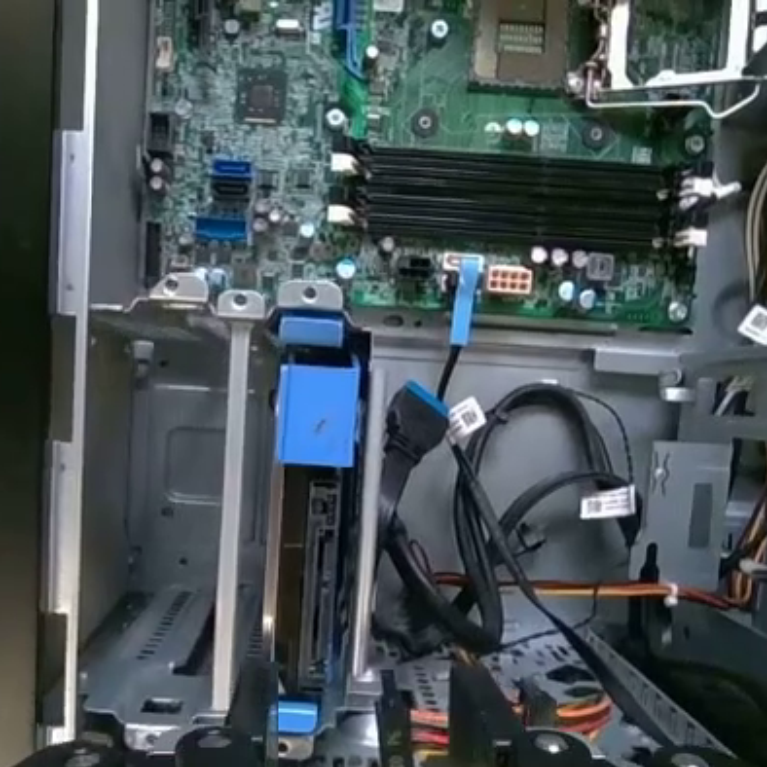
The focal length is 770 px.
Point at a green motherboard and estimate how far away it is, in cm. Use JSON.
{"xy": [363, 145], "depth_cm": 32.0}
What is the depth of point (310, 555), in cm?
21.4
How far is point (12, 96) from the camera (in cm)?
18.2
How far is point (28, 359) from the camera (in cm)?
18.9
